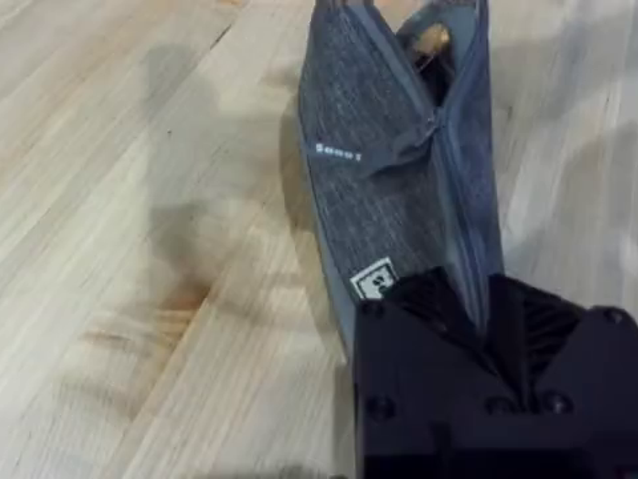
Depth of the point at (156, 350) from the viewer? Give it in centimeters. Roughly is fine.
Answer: 24 cm.
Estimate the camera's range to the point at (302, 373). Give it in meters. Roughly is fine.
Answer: 0.24 m.
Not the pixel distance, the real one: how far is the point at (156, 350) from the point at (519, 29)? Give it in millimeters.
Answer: 343 mm.
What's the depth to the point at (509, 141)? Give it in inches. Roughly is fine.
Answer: 12 in.
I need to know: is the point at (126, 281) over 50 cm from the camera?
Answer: Nope.
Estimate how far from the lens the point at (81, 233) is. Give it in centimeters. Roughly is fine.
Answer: 27 cm.
